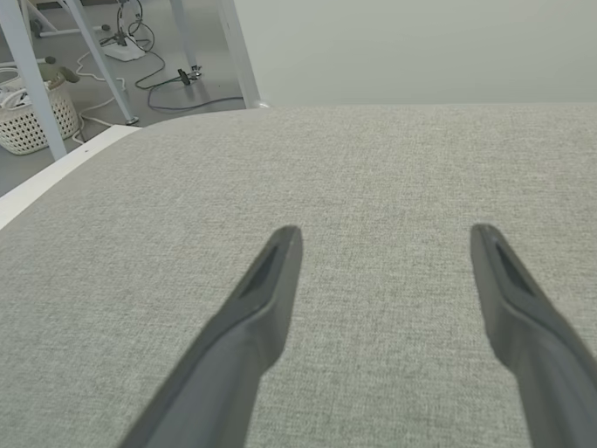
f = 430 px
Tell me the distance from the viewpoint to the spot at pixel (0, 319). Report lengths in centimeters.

24.2

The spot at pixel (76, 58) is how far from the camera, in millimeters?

1930

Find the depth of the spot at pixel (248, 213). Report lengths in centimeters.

25.6

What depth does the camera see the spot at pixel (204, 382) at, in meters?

0.070

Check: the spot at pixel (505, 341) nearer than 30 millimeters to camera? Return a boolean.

false

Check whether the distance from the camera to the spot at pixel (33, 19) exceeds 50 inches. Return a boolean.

true

